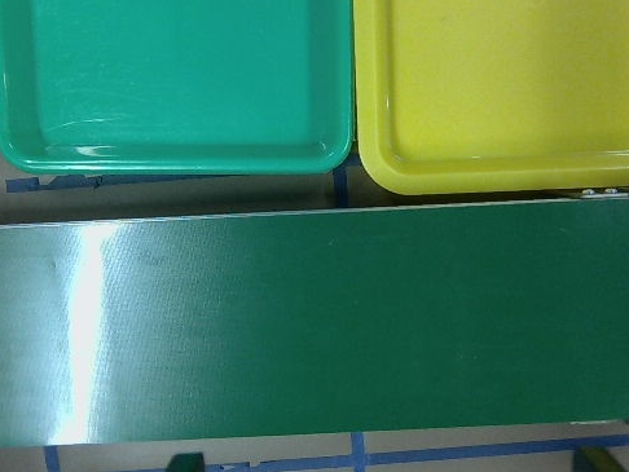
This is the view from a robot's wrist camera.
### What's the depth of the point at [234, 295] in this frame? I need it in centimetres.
Roughly 39.5 cm from the viewpoint.

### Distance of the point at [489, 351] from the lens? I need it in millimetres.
I'd say 392 mm.

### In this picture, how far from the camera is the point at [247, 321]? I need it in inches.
I'd say 15.6 in.

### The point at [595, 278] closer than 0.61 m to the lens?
yes

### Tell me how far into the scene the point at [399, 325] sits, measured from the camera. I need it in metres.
About 0.392 m.

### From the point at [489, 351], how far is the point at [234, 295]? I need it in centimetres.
About 17.2 cm apart.

